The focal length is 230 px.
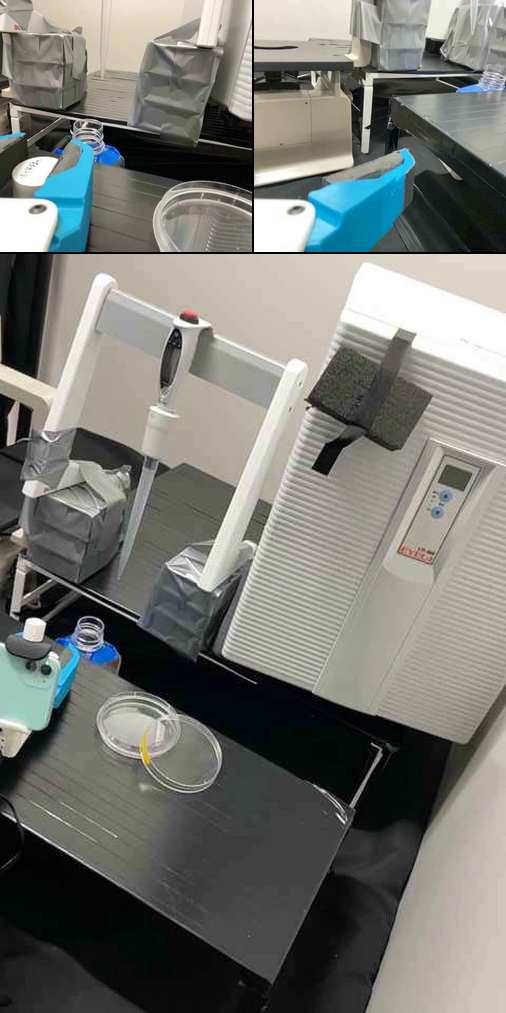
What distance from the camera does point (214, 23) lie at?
0.250m

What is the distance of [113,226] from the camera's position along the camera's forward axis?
16.3 centimetres

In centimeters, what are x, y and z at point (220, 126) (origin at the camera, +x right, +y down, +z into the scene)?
(14.6, 0.0, 36.8)

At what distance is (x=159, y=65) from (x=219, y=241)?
194 millimetres

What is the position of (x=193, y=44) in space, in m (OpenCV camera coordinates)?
(0.077, -0.094, 0.270)

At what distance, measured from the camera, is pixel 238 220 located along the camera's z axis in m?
0.176

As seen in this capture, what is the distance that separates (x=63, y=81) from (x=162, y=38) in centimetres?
15.6

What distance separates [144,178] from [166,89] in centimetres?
12.4

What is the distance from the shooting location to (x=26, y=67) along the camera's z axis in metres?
0.345

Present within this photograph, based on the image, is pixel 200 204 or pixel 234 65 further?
pixel 234 65

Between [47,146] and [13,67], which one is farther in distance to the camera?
[47,146]

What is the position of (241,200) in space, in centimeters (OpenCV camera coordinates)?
(8.7, 5.7, 18.1)

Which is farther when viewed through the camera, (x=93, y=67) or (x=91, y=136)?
(x=93, y=67)

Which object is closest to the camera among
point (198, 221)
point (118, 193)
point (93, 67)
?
point (198, 221)

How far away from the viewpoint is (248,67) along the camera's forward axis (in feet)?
0.847

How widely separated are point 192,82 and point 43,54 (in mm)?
215

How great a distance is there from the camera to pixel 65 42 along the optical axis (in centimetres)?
33.5

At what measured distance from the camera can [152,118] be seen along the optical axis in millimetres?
308

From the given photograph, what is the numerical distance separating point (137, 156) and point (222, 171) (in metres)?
0.182

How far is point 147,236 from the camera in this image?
0.157 metres

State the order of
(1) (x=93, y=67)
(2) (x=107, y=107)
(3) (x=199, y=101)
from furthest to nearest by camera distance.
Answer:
(1) (x=93, y=67), (2) (x=107, y=107), (3) (x=199, y=101)

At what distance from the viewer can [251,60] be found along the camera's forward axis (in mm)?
255

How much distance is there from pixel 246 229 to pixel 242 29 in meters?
0.221
